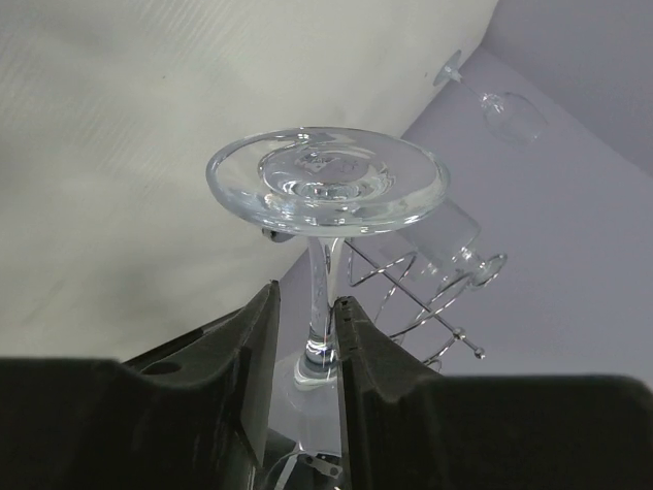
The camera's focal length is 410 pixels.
far object pixel (580, 38) vs pixel (38, 230): pixel (580, 38)
depth diff pixel (635, 283) - pixel (24, 124): 67 centimetres
pixel (635, 283) → pixel (580, 38) length: 51 centimetres
pixel (605, 303) z-depth: 83 centimetres
camera depth of pixel (585, 251): 84 centimetres
